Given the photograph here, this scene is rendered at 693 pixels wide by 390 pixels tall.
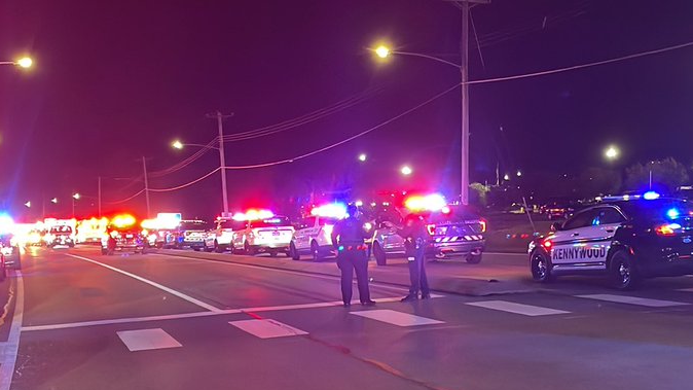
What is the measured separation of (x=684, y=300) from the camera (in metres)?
12.8

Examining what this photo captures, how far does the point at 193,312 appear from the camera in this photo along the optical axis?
14.5 m

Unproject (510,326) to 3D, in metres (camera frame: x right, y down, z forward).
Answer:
(2.20, 1.76, 10.94)

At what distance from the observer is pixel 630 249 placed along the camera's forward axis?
47.7 ft

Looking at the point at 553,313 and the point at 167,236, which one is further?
the point at 167,236

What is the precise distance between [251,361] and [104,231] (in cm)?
4443

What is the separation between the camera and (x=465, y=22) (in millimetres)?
31113

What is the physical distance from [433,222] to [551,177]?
1359 inches

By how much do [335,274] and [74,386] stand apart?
589 inches

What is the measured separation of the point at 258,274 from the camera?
77.9ft

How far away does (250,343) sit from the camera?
1058 cm

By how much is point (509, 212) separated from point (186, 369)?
4022 cm

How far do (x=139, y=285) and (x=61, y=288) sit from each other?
2002 millimetres

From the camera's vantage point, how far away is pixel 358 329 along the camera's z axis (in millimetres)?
11394

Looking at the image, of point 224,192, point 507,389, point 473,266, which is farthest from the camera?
point 224,192

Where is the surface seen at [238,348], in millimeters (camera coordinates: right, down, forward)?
(-1324, 1882, 10204)

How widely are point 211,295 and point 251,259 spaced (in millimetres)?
15790

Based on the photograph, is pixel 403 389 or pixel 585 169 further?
pixel 585 169

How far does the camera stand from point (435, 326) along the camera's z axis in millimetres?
11304

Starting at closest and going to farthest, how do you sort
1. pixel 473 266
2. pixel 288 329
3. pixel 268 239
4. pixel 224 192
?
1. pixel 288 329
2. pixel 473 266
3. pixel 268 239
4. pixel 224 192

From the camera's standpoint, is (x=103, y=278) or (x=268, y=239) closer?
(x=103, y=278)

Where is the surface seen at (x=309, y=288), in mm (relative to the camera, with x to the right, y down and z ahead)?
(-798, 2076, 18387)

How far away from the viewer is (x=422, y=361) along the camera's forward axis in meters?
8.67
